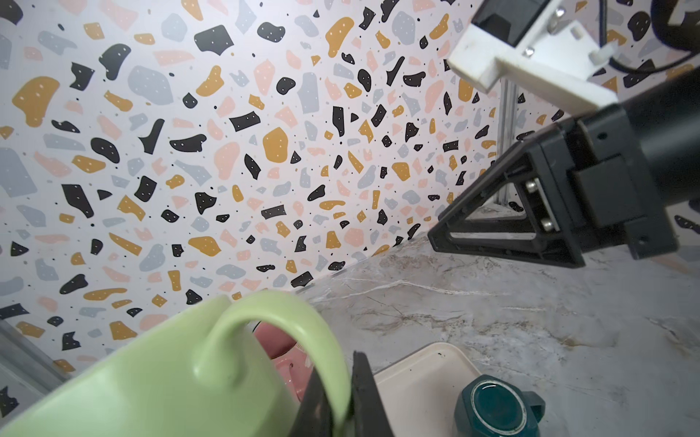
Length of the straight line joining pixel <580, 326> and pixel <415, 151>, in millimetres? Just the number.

466

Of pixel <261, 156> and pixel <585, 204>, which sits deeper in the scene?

pixel <261, 156>

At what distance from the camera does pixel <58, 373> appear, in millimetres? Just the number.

507

